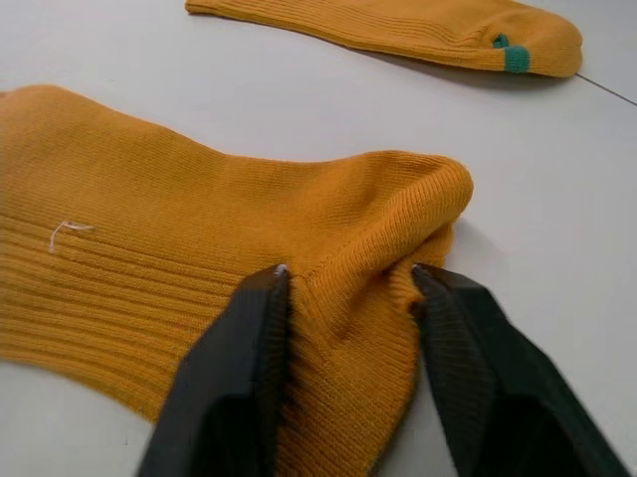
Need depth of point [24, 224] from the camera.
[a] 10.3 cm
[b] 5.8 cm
a
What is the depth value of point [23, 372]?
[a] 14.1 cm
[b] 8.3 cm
b
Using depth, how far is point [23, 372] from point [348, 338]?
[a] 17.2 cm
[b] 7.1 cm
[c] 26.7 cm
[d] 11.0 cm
b
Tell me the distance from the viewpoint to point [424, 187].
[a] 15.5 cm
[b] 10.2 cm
b
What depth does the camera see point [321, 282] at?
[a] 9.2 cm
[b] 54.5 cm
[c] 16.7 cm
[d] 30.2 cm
a
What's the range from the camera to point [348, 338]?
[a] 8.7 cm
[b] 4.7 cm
a
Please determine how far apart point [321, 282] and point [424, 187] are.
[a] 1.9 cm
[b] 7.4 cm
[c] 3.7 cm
c
